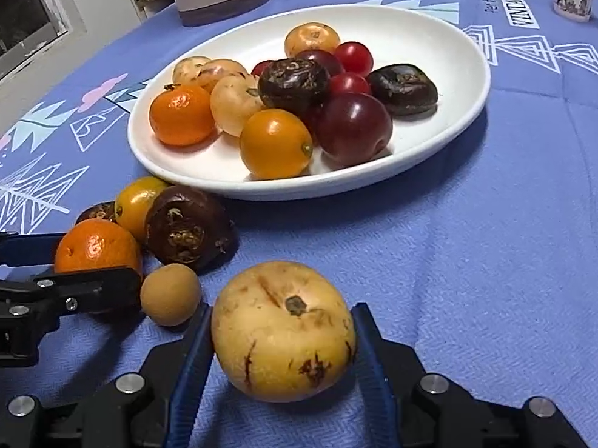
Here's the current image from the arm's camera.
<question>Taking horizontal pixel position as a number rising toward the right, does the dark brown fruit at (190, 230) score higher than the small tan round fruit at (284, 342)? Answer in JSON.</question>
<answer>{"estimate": "no"}</answer>
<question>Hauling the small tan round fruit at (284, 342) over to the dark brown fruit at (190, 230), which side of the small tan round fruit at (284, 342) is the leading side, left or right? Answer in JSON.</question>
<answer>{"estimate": "left"}</answer>
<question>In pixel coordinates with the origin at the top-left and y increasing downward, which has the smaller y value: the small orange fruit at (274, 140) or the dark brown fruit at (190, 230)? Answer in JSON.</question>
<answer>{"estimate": "the small orange fruit"}</answer>
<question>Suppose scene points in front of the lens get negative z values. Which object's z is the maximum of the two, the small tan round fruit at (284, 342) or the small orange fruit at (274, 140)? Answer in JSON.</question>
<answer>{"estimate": "the small tan round fruit"}</answer>
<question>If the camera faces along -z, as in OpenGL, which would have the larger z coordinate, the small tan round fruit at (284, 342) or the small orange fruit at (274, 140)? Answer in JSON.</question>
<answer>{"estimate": "the small tan round fruit"}</answer>
